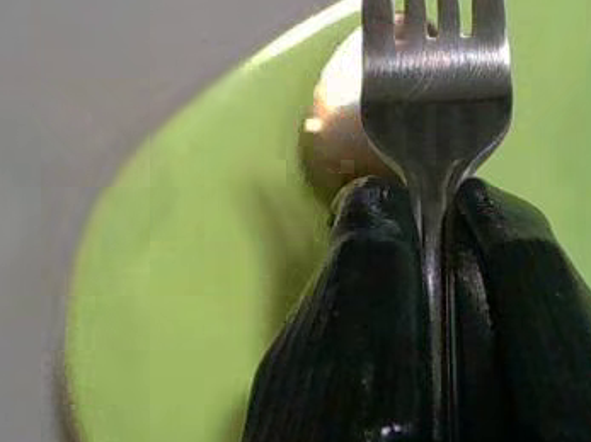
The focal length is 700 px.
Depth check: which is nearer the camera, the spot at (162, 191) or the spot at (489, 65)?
the spot at (489, 65)
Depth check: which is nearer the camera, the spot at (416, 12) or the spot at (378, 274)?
the spot at (378, 274)
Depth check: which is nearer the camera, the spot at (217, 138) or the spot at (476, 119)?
the spot at (476, 119)
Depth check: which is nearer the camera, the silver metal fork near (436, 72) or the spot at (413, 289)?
the spot at (413, 289)
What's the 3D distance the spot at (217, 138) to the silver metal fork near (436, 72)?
8.9 cm
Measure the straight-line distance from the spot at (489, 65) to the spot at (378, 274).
5.5 cm
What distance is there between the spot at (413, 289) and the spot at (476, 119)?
4.5 cm
